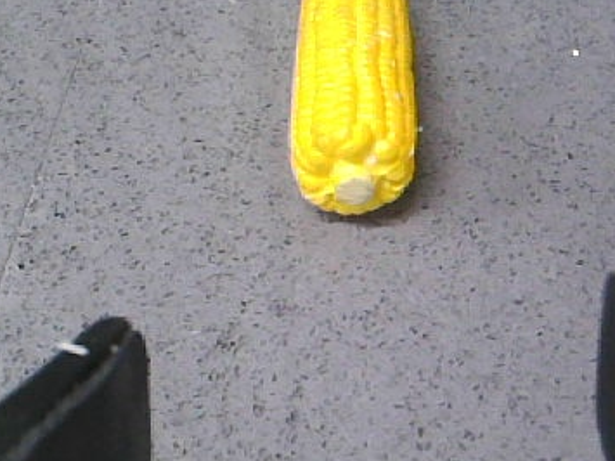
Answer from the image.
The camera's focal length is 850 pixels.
Query: Tell me the distance from the viewpoint to the spot at pixel [21, 9]. Tell me briefly.
Result: 0.404 meters, roughly.
Query: Tell me the distance from the viewpoint to the spot at pixel [447, 246]. Tell me briefly.
Result: 0.320 meters, roughly.
Query: Tell me the distance from the viewpoint to the spot at pixel [326, 92]. Tell me briefly.
Result: 0.302 meters, roughly.
Query: Tell me the distance from the viewpoint to the spot at pixel [539, 295]. Tell me briefly.
Result: 0.306 meters, roughly.
Query: Tell me the distance from the viewpoint to the spot at pixel [127, 236]. Tell me briefly.
Result: 0.327 meters, roughly.
Query: Tell me the distance from the viewpoint to the spot at pixel [167, 312]. Tell me briefly.
Result: 0.308 meters, roughly.
Query: Distance, the spot at pixel [167, 312] to the spot at pixel [307, 272]? Tell me briefly.
Result: Roughly 0.051 meters in a straight line.
